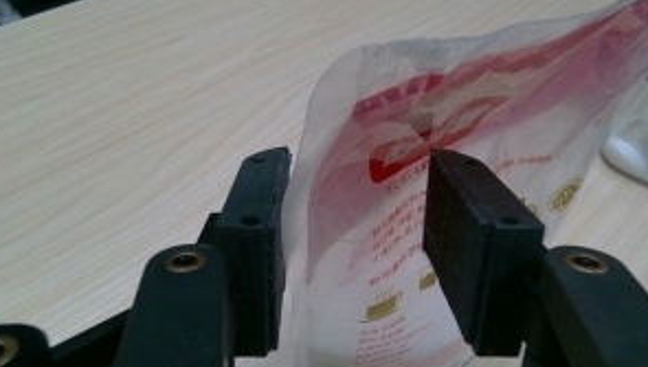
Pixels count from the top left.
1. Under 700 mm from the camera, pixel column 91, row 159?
yes
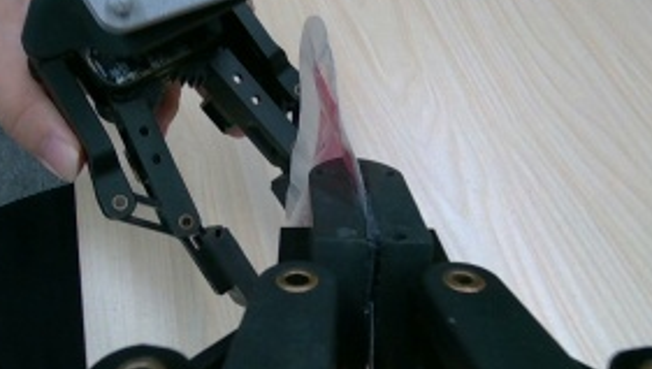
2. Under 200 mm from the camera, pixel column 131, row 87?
yes
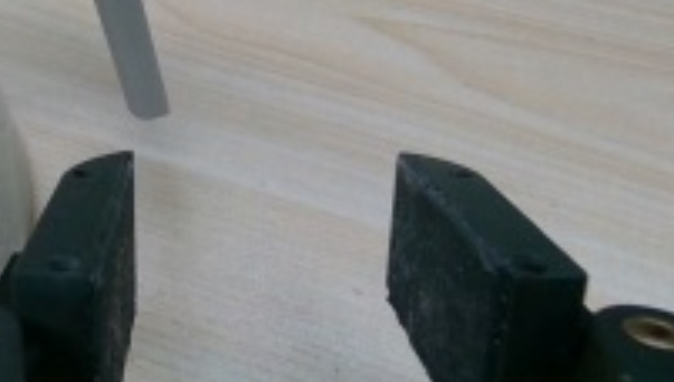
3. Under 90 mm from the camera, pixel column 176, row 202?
no
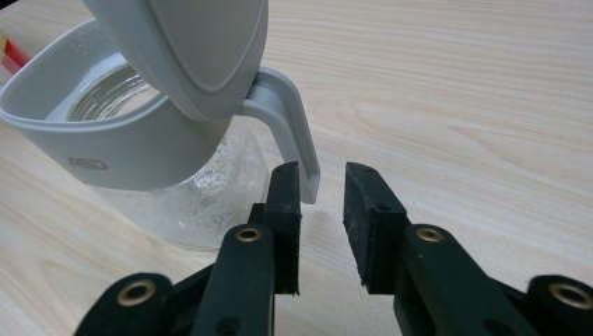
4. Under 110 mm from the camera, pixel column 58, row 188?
no
